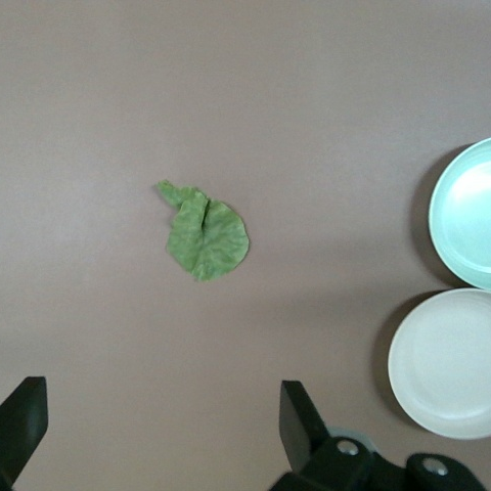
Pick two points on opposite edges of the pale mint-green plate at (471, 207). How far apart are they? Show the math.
Real size ≈ 17.4 cm
Opposite edges: (471, 146), (471, 283)
Apparent size = 283 - 146 = 137 px
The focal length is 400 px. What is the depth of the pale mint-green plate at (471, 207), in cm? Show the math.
Distance = focal length × real size / apparent size = 400 × 17.4 / 137 = 50.8 cm
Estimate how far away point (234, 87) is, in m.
0.519
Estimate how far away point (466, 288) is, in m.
0.498
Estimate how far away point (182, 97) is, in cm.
52.2
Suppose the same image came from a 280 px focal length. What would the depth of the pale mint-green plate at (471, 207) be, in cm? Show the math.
Distance = focal length × real size / apparent size = 280 × 17.4 / 137 = 35.6 cm
